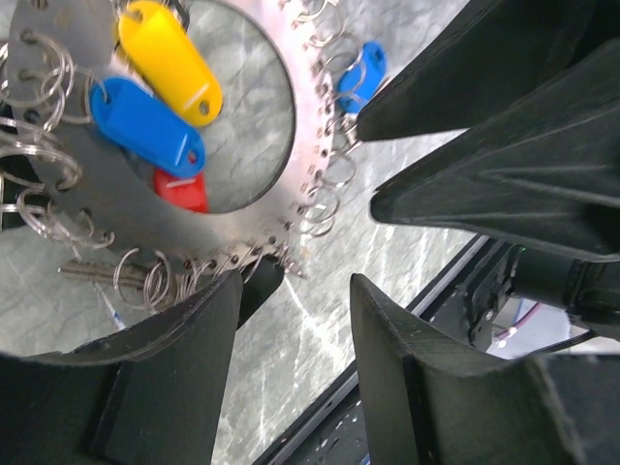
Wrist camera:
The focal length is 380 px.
i want the blue tag near x=130, y=116 where the silver key near x=93, y=271 is. how far left/right, up/down and forward/back in camera terms? [cm]
2.0 centimetres left, 5.5 centimetres down, 1.2 centimetres forward
Starting at the silver key in the picture, would you move down or up to reach the yellow tag near x=156, y=43?
up
Is the width of the blue tag near x=130, y=116 greater than 5 centimetres? True or false?
false
If the red tag near x=186, y=194 marks the destination, how far should the silver key near x=93, y=271 travel left/right, up/down and forward/back as the camera sees it? [cm]
3.0 centimetres right, 3.1 centimetres up, 1.6 centimetres forward
